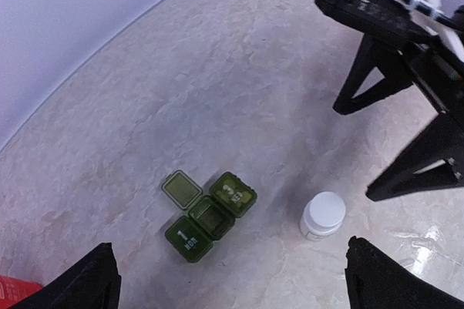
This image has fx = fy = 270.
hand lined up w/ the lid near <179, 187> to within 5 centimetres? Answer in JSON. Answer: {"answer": false}
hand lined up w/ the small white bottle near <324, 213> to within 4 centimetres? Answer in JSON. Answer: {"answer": false}
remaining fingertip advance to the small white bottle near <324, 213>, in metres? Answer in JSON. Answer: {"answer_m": 0.076}
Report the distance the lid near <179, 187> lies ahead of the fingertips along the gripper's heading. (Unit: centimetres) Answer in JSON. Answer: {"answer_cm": 14.9}
